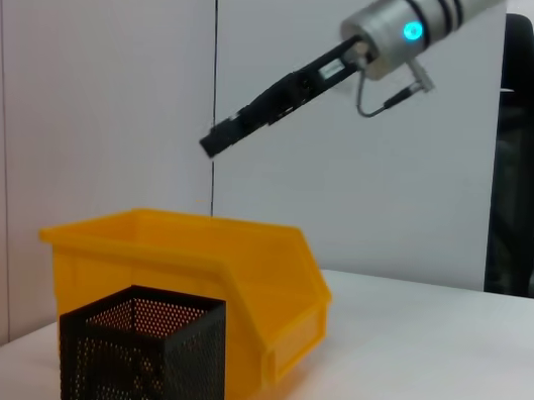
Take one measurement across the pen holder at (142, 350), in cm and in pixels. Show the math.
Real span ≈ 9.5 cm
Edges: (61, 357), (224, 357)
Span in the image = 224 - 61 = 163 px
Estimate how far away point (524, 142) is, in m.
1.488
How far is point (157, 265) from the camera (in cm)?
46.6
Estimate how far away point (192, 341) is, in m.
0.343
